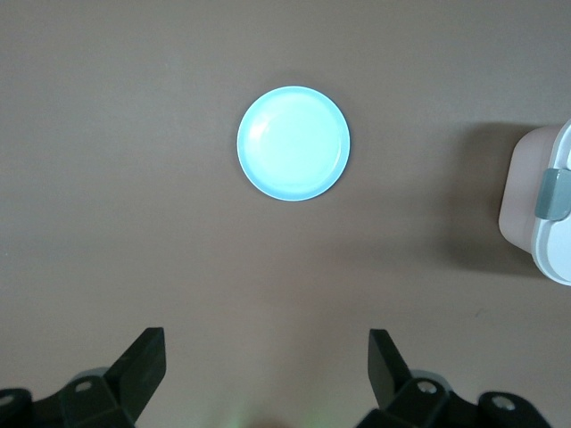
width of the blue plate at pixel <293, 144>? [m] 0.184 m
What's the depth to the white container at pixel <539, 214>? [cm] 44.4 cm
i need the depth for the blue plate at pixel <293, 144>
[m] 0.578 m
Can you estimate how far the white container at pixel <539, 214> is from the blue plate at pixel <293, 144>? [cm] 36.4 cm
